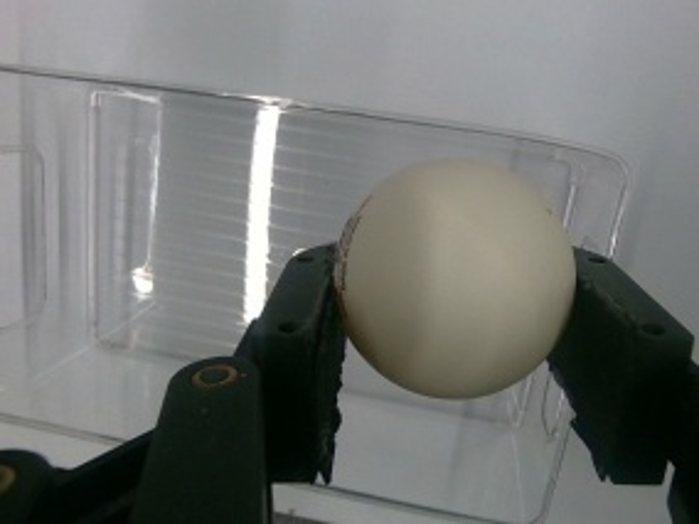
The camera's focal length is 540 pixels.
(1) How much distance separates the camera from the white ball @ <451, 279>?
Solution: 6.7 cm
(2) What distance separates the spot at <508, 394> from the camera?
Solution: 28.9 cm
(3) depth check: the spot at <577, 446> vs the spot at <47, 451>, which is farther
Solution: the spot at <47, 451>
